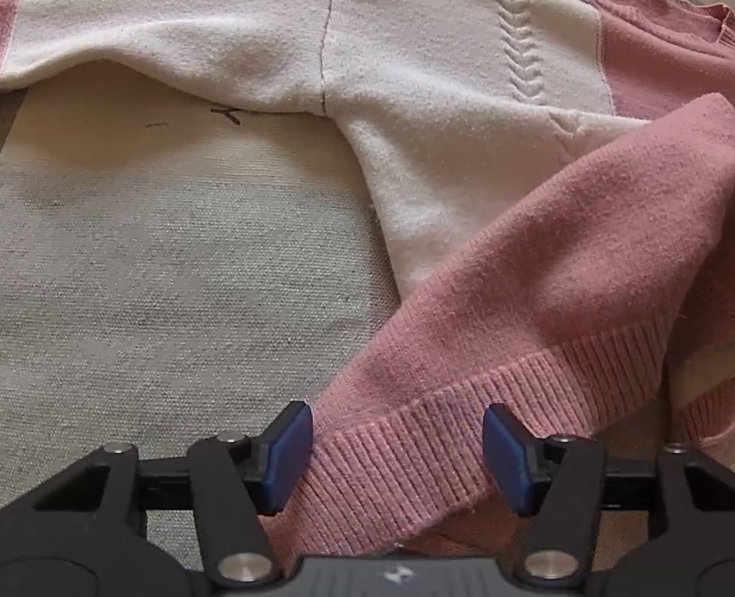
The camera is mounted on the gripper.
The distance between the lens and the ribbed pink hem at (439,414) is 154 mm.
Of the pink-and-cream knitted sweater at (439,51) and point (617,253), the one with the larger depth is the pink-and-cream knitted sweater at (439,51).
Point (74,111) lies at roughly 199 mm from the camera.
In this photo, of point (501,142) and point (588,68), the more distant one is point (588,68).
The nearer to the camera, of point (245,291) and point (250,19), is point (245,291).
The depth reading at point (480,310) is 163 mm.
